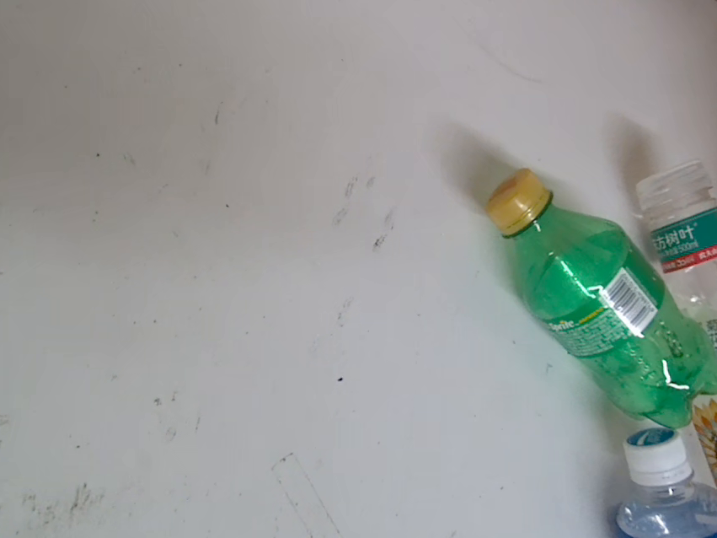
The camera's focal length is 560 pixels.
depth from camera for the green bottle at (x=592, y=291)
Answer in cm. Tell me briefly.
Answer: From the lens, the green bottle at (x=592, y=291) is about 28.1 centimetres away.
